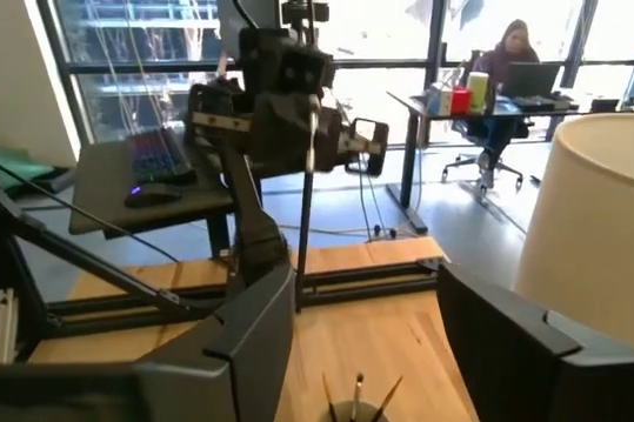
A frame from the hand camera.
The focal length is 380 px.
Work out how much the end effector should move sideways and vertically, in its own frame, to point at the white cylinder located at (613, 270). right 0.154 meters, down 0.057 meters
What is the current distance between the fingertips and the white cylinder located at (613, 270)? 0.194 meters
